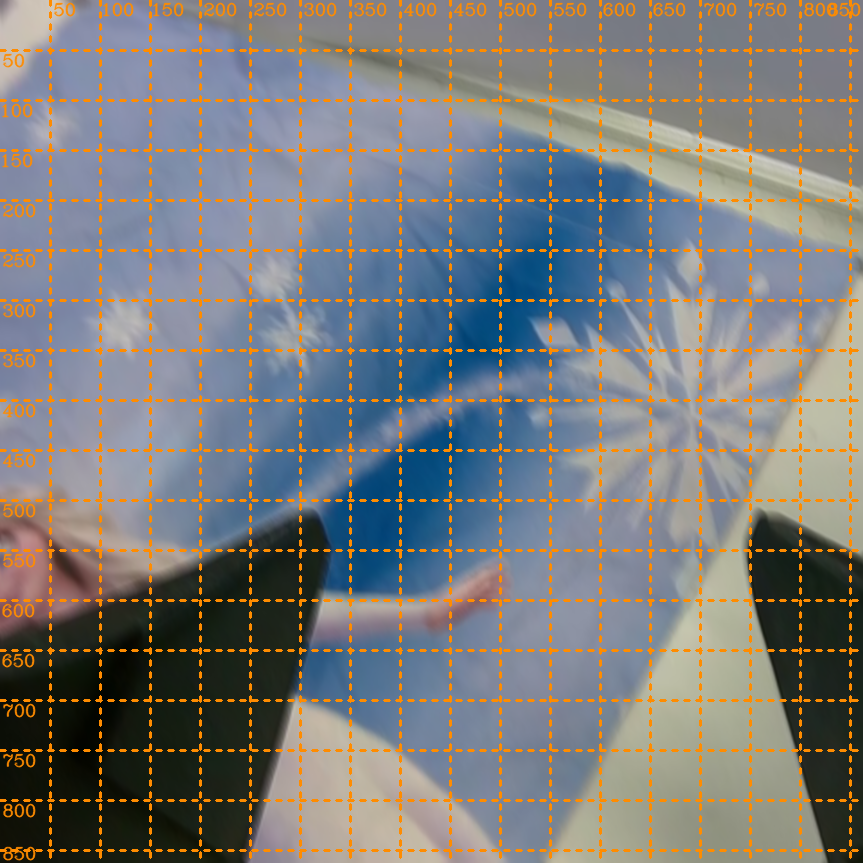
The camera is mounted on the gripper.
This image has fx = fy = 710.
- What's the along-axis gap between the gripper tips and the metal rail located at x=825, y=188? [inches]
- 11.0 inches
